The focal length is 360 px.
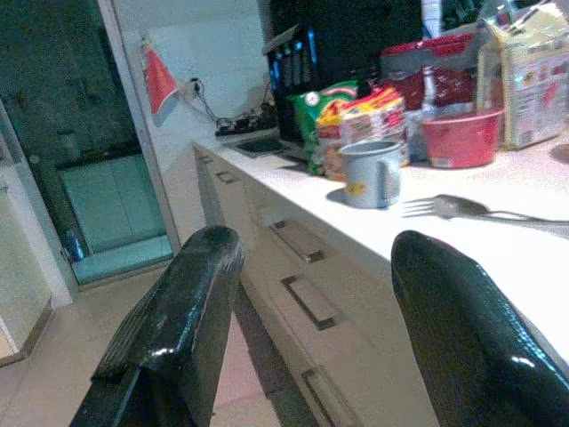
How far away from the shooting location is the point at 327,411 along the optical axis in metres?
0.795

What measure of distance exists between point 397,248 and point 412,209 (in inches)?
14.57

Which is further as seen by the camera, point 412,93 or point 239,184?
point 239,184

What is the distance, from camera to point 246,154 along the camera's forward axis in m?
1.080

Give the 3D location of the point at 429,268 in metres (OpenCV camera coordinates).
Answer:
(0.032, 0.012, 0.080)

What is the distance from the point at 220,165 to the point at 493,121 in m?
0.821

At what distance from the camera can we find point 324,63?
2.356 feet

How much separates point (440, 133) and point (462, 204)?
0.652 ft

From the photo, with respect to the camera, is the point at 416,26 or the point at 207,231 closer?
the point at 207,231

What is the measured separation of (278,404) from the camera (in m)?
1.094

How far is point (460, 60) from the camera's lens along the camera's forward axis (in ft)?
2.199

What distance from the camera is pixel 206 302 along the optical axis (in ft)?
0.224

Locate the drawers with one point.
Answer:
[302, 268]

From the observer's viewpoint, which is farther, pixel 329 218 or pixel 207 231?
pixel 329 218

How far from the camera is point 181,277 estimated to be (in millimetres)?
72

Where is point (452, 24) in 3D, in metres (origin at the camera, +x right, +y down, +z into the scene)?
(0.371, -0.421, 0.800)

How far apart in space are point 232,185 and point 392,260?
38.52 inches

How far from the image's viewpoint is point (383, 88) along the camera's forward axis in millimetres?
649
